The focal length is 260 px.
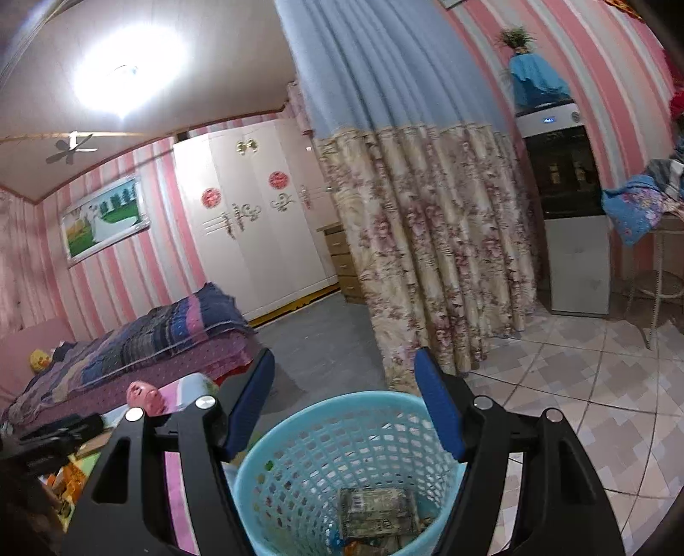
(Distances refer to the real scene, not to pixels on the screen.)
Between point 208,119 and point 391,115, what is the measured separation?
10.245 feet

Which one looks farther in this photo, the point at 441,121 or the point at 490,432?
the point at 441,121

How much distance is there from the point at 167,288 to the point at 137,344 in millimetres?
1957

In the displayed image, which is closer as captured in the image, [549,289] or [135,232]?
[549,289]

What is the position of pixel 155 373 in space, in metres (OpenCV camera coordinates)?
(-0.889, 0.439, 0.961)

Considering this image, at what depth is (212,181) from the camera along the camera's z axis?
7.694 ft

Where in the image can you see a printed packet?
(376, 509)

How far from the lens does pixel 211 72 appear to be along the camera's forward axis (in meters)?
1.76

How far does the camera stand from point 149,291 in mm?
2521

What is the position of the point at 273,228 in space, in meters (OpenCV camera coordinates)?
(-0.734, -0.548, 2.677)

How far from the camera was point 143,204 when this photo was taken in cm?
242.2

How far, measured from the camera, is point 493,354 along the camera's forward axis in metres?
0.99

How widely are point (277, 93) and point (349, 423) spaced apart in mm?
3638

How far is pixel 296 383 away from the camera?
1352 millimetres

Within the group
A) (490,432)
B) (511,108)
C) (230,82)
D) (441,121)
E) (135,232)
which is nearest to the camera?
(490,432)

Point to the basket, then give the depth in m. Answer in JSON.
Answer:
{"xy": [299, 462], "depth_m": 0.296}

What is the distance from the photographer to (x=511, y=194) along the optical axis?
2.965ft

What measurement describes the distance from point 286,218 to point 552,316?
2.55 metres

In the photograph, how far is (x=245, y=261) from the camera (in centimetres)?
253.9
